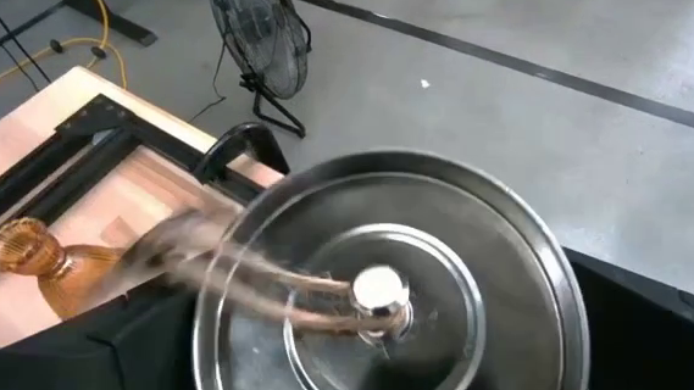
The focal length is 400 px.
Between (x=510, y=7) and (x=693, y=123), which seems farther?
(x=510, y=7)

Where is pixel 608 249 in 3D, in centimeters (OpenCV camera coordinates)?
(77.2, 16.1, 114.1)

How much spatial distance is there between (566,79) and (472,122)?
436mm

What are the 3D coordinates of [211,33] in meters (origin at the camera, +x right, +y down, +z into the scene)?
(-0.657, -0.787, 1.922)

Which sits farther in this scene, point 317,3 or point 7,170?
point 317,3

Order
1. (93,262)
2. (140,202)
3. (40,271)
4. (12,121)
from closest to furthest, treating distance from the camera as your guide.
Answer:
(40,271)
(93,262)
(140,202)
(12,121)

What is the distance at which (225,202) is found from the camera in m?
0.37

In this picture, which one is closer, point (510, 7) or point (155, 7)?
point (510, 7)

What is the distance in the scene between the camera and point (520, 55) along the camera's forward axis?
1.60 meters

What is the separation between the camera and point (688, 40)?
5.057 ft

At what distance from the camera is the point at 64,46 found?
2.03 metres

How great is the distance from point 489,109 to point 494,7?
0.63 metres

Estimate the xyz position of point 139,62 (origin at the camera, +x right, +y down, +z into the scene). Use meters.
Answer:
(-0.974, -0.623, 1.866)

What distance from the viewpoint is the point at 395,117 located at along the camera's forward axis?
4.931 ft

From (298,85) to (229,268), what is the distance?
1541 mm

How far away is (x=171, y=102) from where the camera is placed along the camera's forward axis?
5.540 feet

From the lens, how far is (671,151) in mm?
1289

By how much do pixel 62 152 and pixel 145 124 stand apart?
89 mm

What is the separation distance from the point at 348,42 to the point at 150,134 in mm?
1516

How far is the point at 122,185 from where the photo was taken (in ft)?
1.29

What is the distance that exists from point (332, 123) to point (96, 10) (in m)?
1.62

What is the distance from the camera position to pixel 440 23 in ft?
5.78

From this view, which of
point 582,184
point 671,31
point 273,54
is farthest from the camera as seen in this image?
point 671,31
